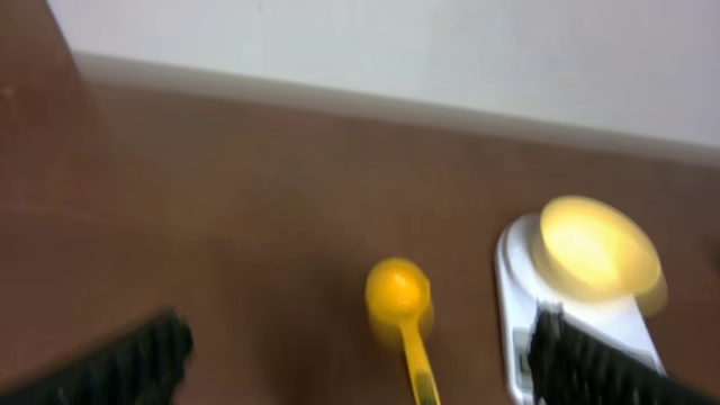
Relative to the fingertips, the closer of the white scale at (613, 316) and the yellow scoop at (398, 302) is the yellow scoop.
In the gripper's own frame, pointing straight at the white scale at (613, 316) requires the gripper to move down.
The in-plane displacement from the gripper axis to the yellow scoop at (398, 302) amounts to 3.8 cm to the right and 18.9 cm down.
